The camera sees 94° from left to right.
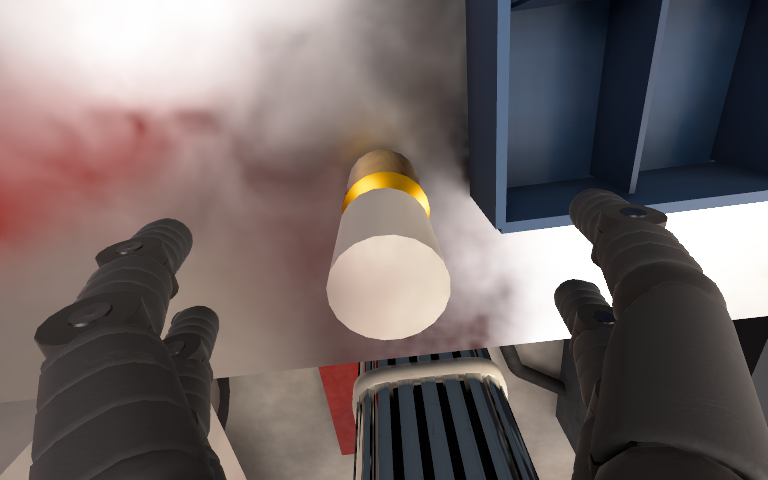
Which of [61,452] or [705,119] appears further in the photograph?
[705,119]

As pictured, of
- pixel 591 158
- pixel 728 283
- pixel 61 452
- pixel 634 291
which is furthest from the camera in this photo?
pixel 728 283

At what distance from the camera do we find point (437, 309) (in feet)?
0.42

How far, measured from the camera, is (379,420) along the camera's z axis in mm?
527

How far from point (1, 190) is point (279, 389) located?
1.48 meters

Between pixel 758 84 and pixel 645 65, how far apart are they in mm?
78

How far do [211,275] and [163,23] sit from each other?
15.3 cm

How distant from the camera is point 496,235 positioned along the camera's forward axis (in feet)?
0.81

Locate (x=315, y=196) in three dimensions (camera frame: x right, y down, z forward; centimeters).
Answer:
(-4.4, -2.8, 23.2)

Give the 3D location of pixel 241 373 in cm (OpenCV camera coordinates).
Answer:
(-11.6, 10.9, 29.4)

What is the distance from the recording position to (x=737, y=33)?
0.20m

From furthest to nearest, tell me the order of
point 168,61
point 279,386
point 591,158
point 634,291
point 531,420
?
point 531,420
point 279,386
point 591,158
point 168,61
point 634,291

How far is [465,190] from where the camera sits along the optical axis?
9.16 inches

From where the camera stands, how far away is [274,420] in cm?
160.8

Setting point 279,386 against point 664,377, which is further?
point 279,386

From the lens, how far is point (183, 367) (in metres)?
0.11

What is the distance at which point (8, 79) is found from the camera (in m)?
0.20

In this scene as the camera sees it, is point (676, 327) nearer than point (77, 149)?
Yes

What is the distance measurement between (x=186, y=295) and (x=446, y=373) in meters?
0.44

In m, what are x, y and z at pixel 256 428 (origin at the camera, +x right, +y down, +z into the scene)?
(-0.574, 0.848, 1.627)

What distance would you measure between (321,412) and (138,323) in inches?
67.26

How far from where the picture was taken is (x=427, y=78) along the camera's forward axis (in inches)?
8.03

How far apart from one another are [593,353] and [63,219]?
30.2cm
